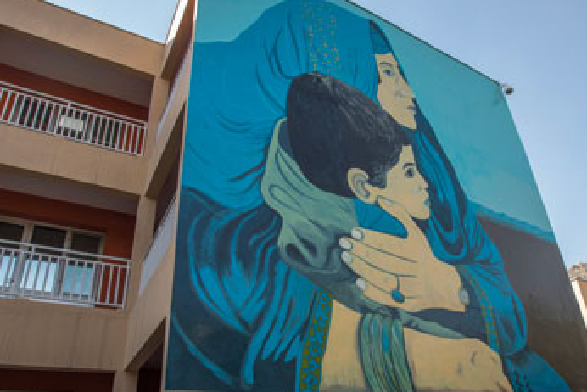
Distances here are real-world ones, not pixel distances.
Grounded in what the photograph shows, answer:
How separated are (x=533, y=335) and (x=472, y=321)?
207cm

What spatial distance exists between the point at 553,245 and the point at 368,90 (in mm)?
6644

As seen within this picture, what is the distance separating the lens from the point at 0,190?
34.3 ft

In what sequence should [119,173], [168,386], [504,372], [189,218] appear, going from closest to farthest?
[168,386] < [189,218] < [504,372] < [119,173]

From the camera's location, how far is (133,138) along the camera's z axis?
11671 millimetres

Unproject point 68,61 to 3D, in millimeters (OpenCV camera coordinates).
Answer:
(-5201, -3058, 11931)

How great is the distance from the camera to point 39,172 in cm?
965

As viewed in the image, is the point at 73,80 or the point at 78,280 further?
the point at 73,80

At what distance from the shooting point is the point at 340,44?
430 inches

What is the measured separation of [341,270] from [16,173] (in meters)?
6.80

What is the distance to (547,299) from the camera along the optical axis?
10.6 m

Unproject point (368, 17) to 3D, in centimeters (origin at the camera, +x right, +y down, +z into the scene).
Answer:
(195, -441, 1225)

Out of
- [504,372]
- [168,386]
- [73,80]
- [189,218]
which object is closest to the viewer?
[168,386]

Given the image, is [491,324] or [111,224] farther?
[111,224]

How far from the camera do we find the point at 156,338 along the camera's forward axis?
6672 millimetres

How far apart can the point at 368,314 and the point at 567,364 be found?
5.78 meters

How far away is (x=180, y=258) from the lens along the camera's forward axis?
6.49 meters

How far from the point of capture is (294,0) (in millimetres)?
10798

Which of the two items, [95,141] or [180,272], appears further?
[95,141]

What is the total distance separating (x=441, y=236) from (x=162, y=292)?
19.0 ft

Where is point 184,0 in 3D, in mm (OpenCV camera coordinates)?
(-2327, -4184, 11053)

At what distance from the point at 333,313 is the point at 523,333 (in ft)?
16.5

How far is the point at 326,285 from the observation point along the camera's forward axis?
7.39 m
